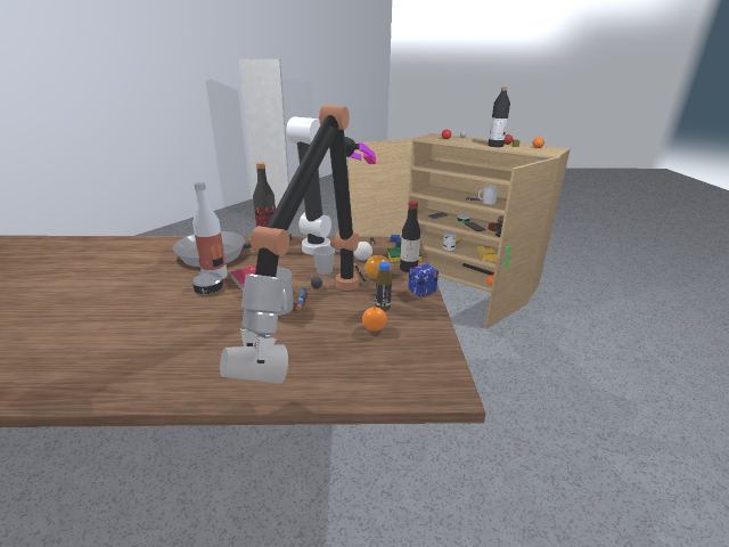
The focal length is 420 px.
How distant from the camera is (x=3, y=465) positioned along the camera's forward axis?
1514mm

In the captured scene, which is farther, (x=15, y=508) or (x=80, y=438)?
(x=80, y=438)

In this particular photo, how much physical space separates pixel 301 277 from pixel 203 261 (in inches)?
11.88

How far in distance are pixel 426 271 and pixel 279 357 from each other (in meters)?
0.576

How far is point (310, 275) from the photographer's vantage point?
1361mm

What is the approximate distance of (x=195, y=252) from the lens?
149.8 centimetres

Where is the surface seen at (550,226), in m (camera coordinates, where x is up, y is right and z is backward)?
(0.288, 1.133, -2.548)

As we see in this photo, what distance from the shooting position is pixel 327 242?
1.518 metres

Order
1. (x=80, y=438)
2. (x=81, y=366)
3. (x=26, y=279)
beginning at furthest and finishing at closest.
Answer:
(x=80, y=438), (x=26, y=279), (x=81, y=366)

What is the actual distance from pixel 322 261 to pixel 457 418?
26.46 inches

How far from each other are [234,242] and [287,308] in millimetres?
530

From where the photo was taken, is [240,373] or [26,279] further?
[26,279]

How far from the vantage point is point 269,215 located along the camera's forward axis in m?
1.511

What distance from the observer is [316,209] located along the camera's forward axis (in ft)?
4.705

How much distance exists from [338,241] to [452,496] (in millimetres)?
959

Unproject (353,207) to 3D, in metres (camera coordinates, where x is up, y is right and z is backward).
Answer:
(0.412, -0.068, -2.637)

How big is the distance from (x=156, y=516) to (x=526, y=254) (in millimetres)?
2048

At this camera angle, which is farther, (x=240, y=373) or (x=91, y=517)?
(x=91, y=517)

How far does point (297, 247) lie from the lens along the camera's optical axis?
1.556 m

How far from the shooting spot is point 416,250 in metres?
1.355

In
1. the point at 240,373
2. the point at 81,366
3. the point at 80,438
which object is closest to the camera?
the point at 240,373

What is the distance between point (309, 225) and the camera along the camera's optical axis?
146.2cm

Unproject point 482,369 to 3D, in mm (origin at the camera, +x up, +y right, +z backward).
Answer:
(-464, 568, -2018)
